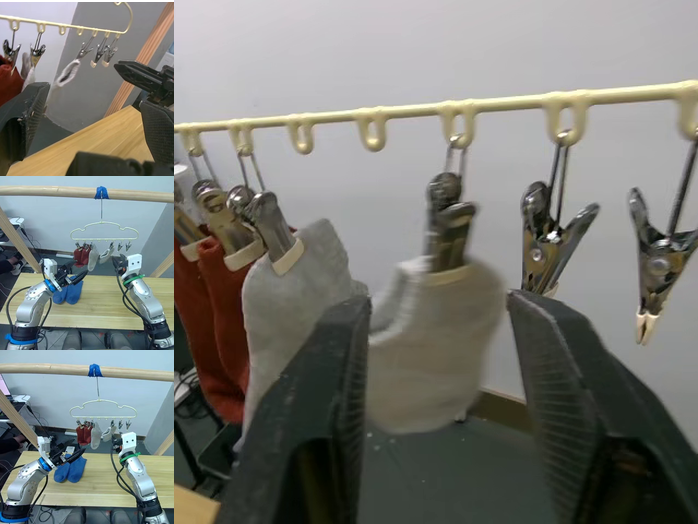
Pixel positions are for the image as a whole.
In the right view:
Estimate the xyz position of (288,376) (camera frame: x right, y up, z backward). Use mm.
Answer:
(-24, -18, -67)

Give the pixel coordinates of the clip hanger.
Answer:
(379,109)

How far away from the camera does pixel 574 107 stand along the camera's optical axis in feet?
0.498

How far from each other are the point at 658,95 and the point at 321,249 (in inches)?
7.41

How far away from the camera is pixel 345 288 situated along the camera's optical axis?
10.55 inches

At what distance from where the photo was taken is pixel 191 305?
11.12 inches

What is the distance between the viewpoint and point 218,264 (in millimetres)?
247

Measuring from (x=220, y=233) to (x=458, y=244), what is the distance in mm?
146

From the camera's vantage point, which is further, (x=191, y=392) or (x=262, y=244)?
(x=191, y=392)

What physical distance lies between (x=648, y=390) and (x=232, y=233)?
230 millimetres

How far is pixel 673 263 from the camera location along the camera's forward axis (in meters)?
0.184

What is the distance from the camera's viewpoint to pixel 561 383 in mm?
74

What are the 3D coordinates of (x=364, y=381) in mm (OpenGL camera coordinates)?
(-14, -23, -81)

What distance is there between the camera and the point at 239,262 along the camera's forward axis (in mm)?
242

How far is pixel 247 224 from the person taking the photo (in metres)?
0.235

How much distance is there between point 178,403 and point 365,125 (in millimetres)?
1208

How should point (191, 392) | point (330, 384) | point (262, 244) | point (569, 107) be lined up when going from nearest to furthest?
point (330, 384)
point (569, 107)
point (262, 244)
point (191, 392)

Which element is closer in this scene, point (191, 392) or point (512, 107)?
point (512, 107)
